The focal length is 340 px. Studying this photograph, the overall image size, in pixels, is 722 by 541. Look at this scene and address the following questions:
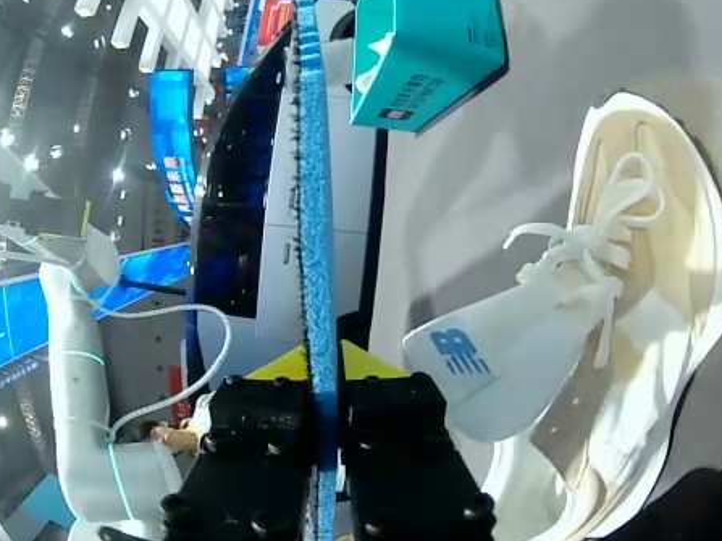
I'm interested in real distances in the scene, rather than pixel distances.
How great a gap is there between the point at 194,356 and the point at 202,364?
10.1cm

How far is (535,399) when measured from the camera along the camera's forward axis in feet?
0.367

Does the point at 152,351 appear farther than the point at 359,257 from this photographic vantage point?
Yes

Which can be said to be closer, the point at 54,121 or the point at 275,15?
the point at 54,121

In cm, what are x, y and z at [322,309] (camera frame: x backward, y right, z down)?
(-7.9, -0.9, 0.9)

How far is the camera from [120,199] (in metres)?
5.416

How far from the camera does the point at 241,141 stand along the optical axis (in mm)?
2457

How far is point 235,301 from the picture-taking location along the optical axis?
270.9cm

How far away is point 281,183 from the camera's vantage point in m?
2.486

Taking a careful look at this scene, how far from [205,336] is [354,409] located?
2.900 m

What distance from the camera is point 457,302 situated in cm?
46.3

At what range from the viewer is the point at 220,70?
5695 millimetres

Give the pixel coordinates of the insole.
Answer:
(312,218)

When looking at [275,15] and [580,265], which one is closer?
[580,265]

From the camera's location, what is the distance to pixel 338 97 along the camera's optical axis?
96.02 inches

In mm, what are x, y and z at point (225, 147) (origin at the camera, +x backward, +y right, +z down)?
(-2435, -1072, -958)

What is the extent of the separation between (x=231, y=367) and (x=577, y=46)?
115.99 inches

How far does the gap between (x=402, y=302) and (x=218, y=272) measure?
2.296m

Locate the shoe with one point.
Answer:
(617, 317)
